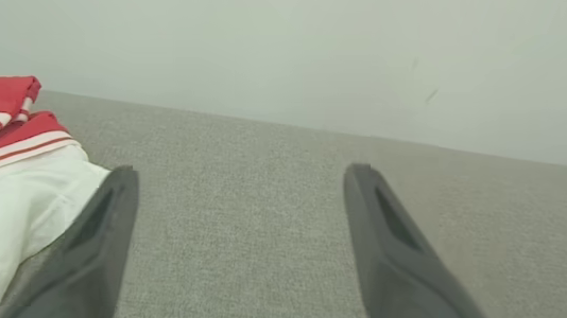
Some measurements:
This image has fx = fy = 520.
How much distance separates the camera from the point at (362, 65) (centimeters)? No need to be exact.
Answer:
approximately 64 centimeters
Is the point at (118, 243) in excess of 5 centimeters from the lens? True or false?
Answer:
true
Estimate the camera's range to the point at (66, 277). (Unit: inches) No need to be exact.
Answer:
approximately 3 inches
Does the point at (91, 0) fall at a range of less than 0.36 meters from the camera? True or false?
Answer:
false
